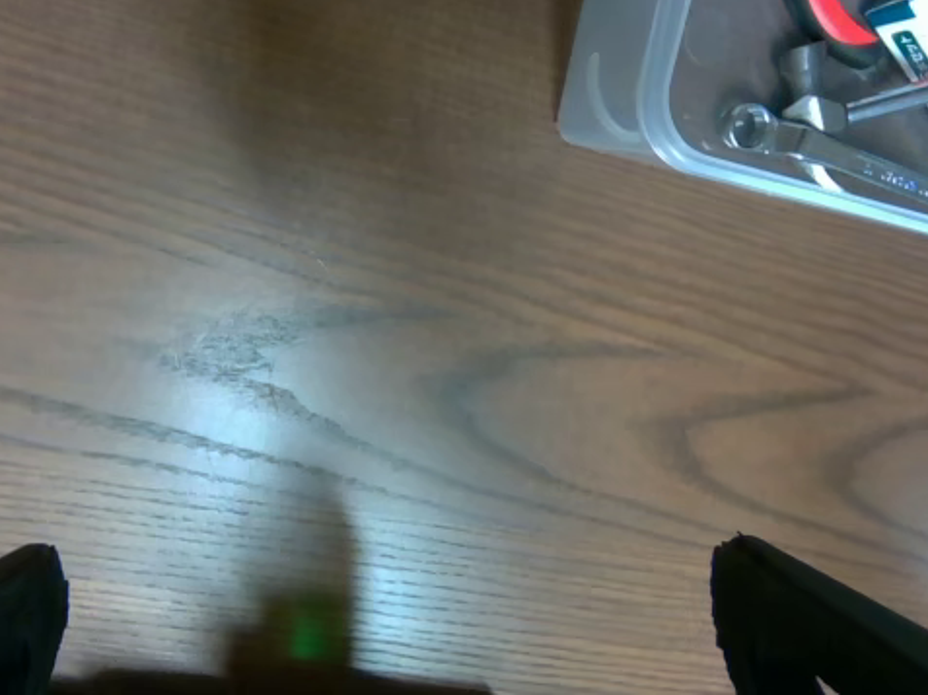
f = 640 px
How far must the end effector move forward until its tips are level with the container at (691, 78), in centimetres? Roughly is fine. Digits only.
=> 21
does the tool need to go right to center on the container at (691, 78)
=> Yes
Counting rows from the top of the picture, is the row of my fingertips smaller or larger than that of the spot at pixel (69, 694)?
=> Smaller
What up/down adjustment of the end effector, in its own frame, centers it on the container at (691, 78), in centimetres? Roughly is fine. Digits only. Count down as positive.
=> -6
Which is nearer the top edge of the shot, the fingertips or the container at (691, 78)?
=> The container at (691, 78)
